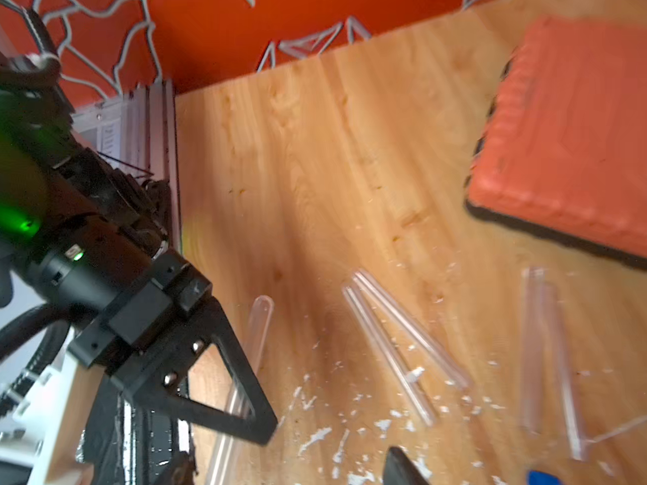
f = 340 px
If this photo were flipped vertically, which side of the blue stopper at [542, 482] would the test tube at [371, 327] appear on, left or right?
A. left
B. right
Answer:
A
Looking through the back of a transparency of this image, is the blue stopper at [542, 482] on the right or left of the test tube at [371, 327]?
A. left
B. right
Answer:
A
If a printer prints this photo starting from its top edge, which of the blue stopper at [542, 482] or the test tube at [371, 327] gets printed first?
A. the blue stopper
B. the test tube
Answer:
B
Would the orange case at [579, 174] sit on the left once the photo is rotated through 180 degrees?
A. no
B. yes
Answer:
B
